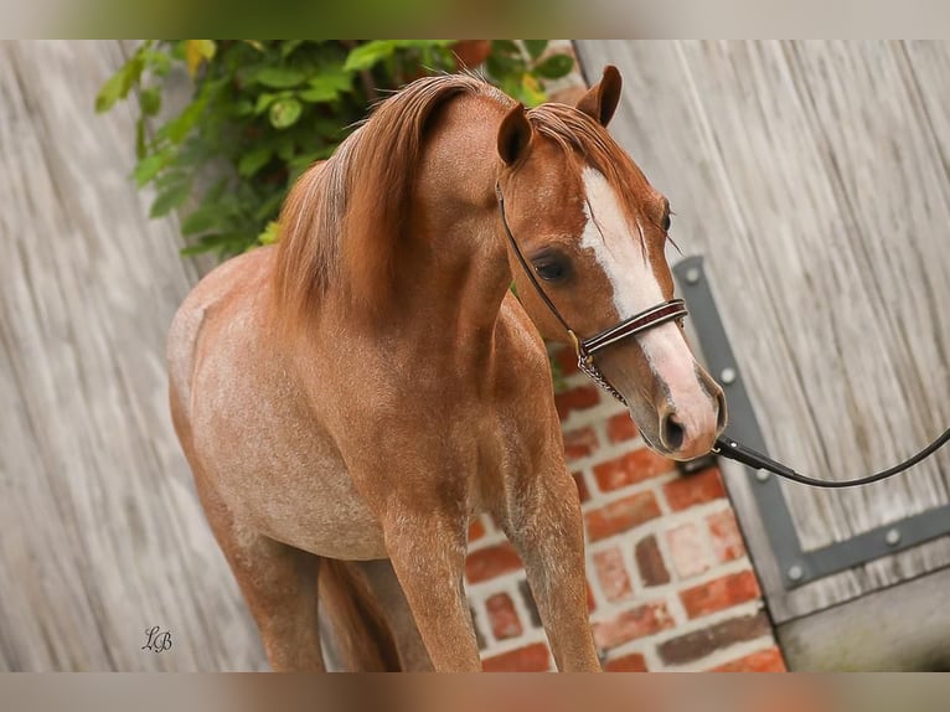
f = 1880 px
What is the distance between the camera and the horse seen at 426,370? Answer: 10.4 ft
Estimate depth: the point at 917,169. Answer: 14.9 ft
Let me know the depth of the point at 71,154. Answer: 14.9 ft
